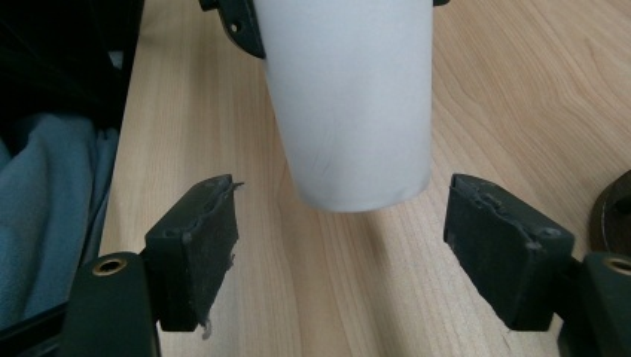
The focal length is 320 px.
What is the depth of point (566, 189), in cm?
17.6
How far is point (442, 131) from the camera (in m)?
0.21
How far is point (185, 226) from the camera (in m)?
0.07
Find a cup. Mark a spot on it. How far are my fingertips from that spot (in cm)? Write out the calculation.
Where the fingertips would meet: pixel (340, 197), depth ~ 11.2 cm
Cup: pixel (348, 46), depth ~ 9.1 cm
Forward = object depth - fingertip depth = 9.1 - 11.2 = -2.1 cm
Right of the fingertips ~ 0.1 cm
Down from the fingertips ~ -4.4 cm
Straight-line distance = sqrt(forward**2 + right**2 + down**2) = sqrt((-2.1)**2 + 0.1**2 + (-4.4)**2) = 4.9 cm
